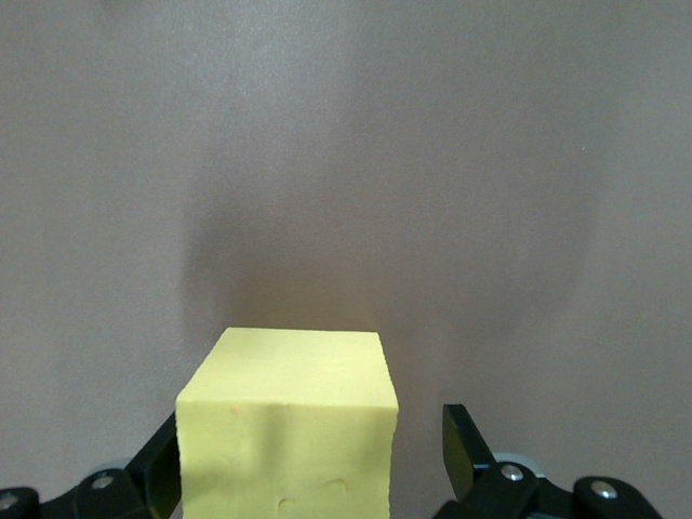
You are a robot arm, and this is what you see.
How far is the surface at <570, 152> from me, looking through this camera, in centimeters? Approximately 16.3 cm
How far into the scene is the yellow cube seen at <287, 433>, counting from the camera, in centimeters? Approximately 11.1 cm
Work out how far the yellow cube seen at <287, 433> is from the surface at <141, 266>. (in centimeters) Approximately 9.4 cm
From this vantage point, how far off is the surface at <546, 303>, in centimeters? Approximately 17.4 cm
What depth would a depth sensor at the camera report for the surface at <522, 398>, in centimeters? Approximately 18.2 cm
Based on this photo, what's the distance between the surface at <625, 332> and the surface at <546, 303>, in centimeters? Approximately 3.9 cm
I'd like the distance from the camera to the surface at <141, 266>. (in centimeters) Approximately 16.3 cm
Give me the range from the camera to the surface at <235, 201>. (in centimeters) Approximately 16.1 cm
